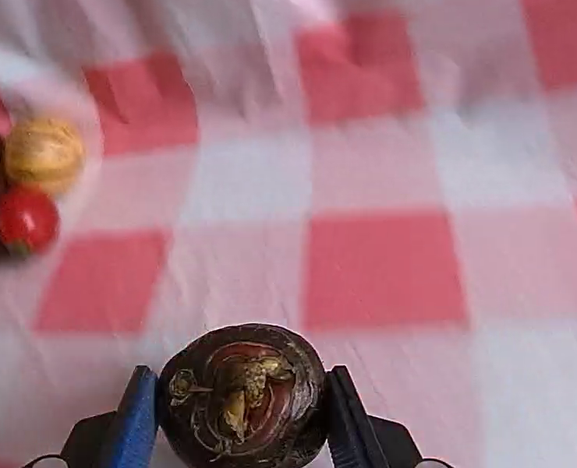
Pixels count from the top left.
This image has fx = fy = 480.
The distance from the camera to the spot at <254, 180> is 22 cm.
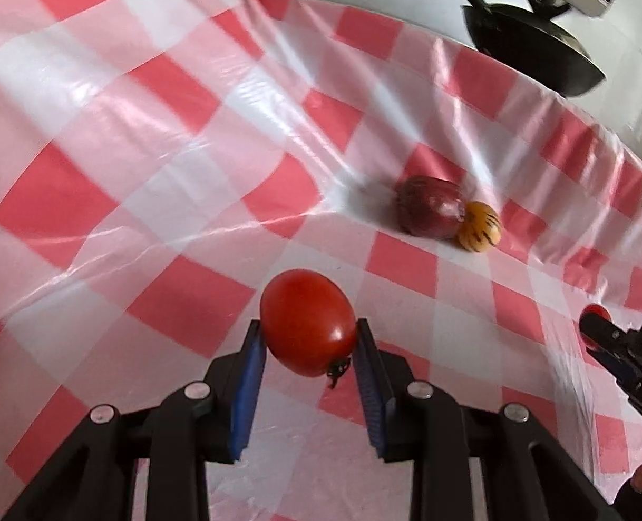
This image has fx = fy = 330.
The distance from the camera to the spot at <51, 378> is 11 cm.
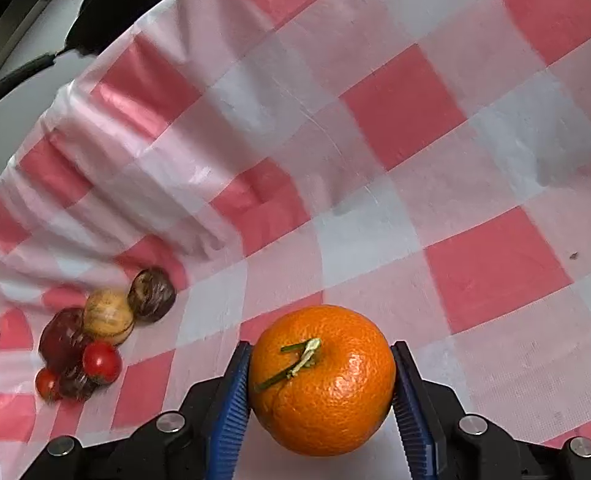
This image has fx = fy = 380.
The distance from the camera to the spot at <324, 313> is 11 cm.
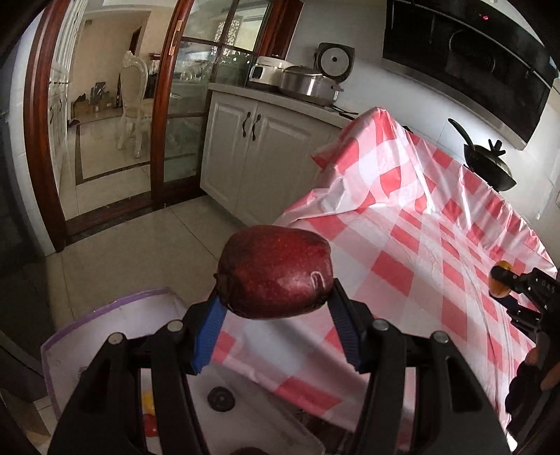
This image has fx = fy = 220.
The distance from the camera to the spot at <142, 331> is 27 cm.
